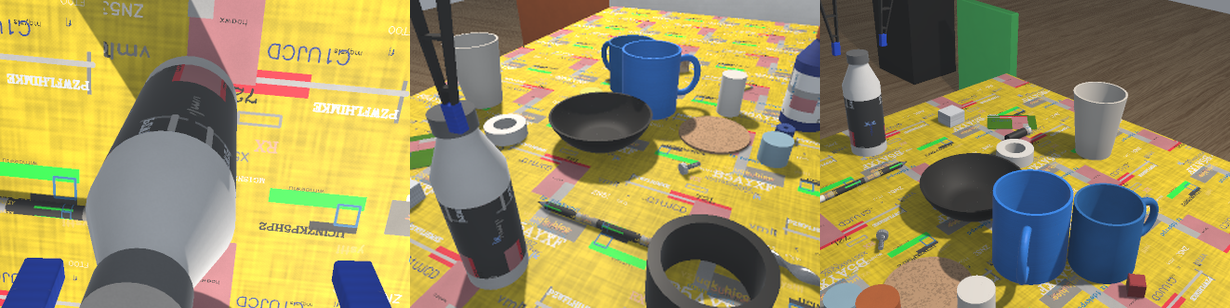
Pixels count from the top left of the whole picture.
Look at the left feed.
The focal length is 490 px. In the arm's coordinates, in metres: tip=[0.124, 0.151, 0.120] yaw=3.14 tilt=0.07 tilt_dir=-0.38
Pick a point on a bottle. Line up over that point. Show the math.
Bottle: pixel (165, 190)
Where the gripper would land: (207, 191)
Gap right in the image ≈ -0.013 m
Gap up in the image ≈ 0.004 m
Image right, in the arm's axes = (cos(yaw), sin(yaw)) = (cos(3.14), sin(3.14)) = (-1.000, 0.002)
Image up, in the arm's axes = (-sin(yaw), cos(yaw)) = (-0.002, -1.000)
Move = gap right × image right + gap up × image up = -0.013 × (-1.000, 0.002) + 0.004 × (-0.002, -1.000) = (0.013, -0.004) m
New position = tip + move = (0.124, 0.151) + (0.013, -0.004) = (0.137, 0.147) m
Distance to move = √(0.013² + (-0.004)²) = 0.014 m
Already lined up (within 0.02 m)? 0.014 < 0.02, so yes
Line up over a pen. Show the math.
Pen: pixel (24, 206)
Where the gripper would land: (207, 191)
Gap right in the image ≈ -0.116 m
Gap up in the image ≈ -0.086 m
Image right, in the arm's axes = (cos(yaw), sin(yaw)) = (cos(3.14), sin(3.14)) = (-1.000, 0.002)
Image up, in the arm's axes = (-sin(yaw), cos(yaw)) = (-0.002, -1.000)
Move = gap right × image right + gap up × image up = -0.116 × (-1.000, 0.002) + (-0.086) × (-0.002, -1.000) = (0.116, 0.086) m
New position = tip + move = (0.124, 0.151) + (0.116, 0.086) = (0.240, 0.237) m
Distance to move = √(0.116² + 0.086²) = 0.144 m
Already lined up (within 0.02 m)? 0.144 ≥ 0.02, so no
